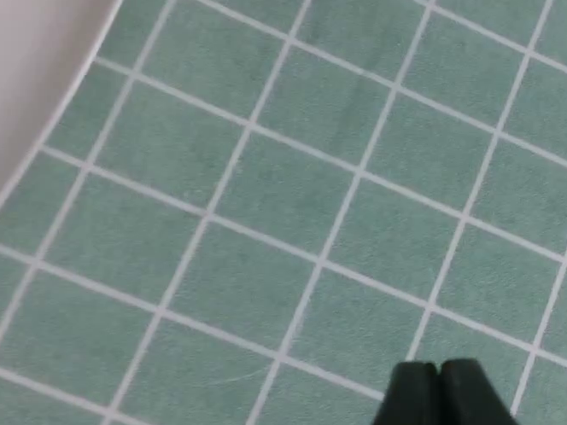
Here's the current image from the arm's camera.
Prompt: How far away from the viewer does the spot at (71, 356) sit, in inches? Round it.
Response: approximately 12 inches

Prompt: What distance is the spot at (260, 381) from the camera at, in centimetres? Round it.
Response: approximately 31 centimetres

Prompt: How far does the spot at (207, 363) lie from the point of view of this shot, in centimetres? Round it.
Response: approximately 31 centimetres

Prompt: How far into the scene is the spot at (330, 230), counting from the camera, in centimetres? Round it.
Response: approximately 32 centimetres

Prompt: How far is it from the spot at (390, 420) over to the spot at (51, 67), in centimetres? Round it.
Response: approximately 25 centimetres

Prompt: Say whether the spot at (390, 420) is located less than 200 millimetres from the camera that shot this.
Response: yes

